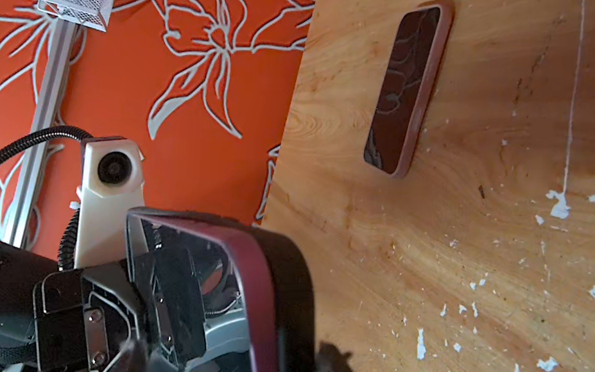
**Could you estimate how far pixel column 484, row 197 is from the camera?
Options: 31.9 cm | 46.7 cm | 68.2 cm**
31.9 cm

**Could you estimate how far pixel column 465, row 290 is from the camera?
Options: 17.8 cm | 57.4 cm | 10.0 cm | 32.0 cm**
32.0 cm

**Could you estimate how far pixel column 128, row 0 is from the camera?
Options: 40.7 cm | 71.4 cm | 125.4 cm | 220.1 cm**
71.4 cm

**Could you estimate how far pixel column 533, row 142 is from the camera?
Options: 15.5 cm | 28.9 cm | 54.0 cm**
28.9 cm

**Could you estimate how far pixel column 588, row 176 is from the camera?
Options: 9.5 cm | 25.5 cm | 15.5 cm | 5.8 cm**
25.5 cm

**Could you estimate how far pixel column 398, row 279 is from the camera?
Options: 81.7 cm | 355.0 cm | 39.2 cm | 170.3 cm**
39.2 cm

